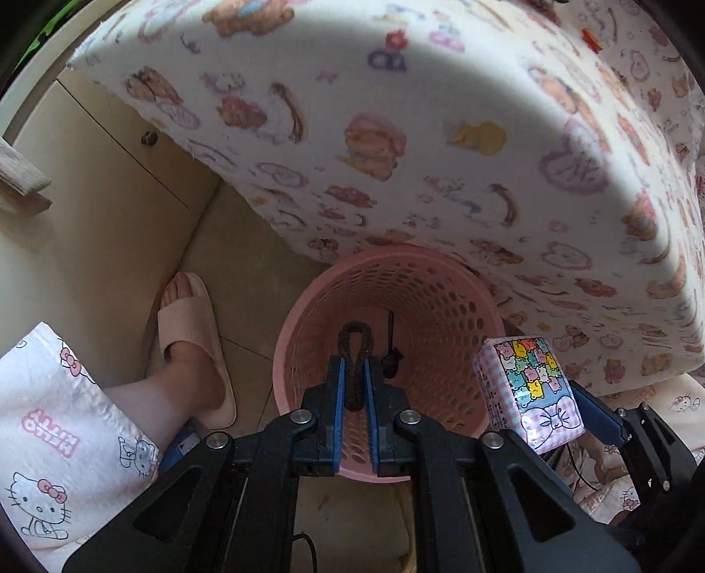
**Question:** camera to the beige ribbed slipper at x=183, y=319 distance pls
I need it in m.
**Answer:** 0.361 metres

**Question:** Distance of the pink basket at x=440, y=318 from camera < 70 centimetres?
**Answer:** yes

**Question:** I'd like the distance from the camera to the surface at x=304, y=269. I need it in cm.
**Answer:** 44.9 centimetres

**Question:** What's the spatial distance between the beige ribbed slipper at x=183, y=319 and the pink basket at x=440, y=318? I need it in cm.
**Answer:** 38.0 centimetres

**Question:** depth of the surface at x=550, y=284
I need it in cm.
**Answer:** 15.6 centimetres

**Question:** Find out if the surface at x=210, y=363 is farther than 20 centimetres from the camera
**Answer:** yes

